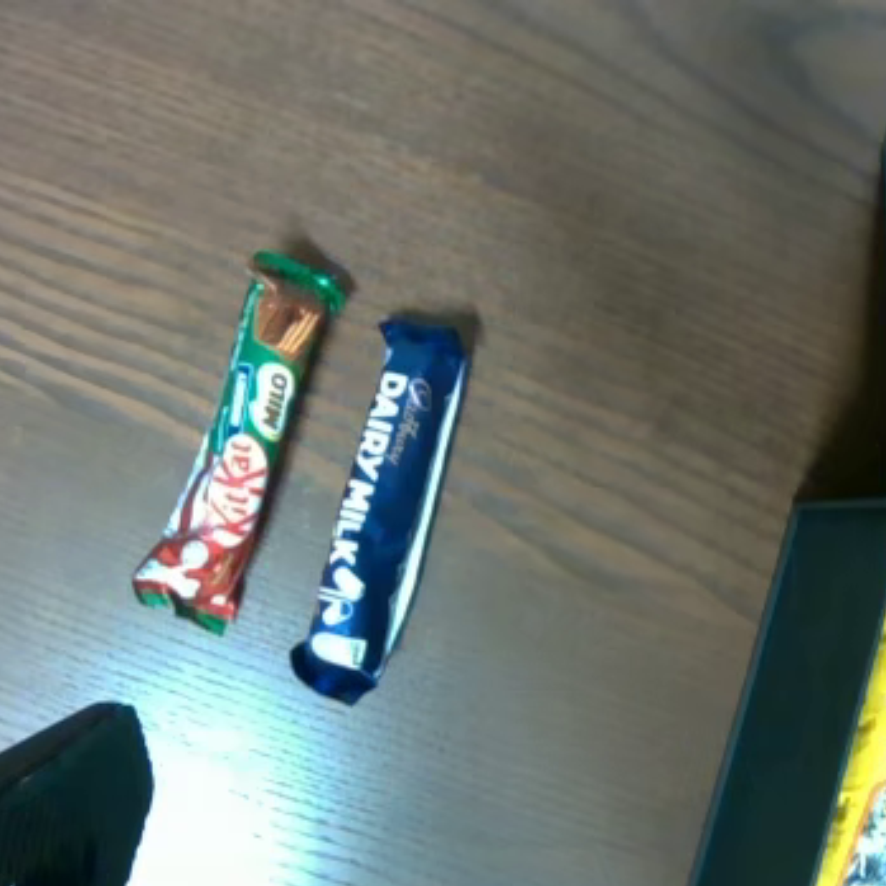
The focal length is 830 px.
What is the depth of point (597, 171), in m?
0.346
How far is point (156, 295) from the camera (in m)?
0.325
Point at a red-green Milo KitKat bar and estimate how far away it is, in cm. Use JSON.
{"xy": [189, 575], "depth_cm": 29.6}
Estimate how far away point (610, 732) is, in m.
0.332
